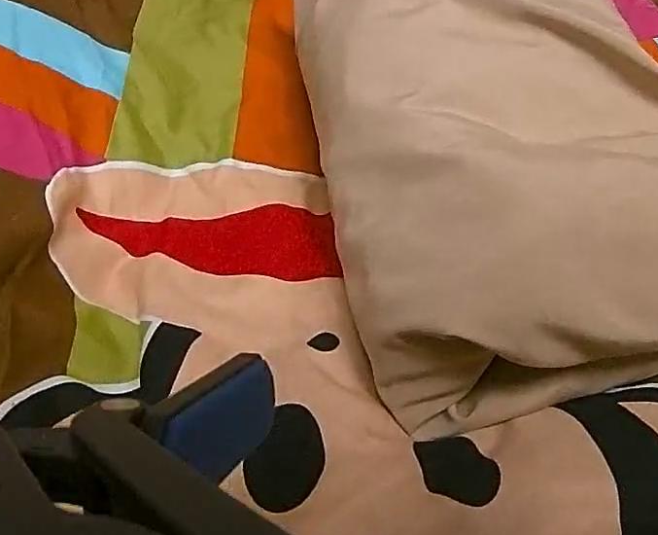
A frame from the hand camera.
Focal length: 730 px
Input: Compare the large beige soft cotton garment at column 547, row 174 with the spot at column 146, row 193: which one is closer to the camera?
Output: The large beige soft cotton garment at column 547, row 174
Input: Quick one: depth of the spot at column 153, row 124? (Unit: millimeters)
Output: Roughly 416 millimeters
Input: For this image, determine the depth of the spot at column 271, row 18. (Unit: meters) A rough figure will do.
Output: Roughly 0.49 meters
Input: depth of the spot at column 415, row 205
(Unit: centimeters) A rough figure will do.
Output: Roughly 28 centimeters
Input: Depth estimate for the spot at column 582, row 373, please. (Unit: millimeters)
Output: Roughly 285 millimeters
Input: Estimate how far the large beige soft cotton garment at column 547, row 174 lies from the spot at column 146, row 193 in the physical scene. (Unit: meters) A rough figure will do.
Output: Roughly 0.22 meters
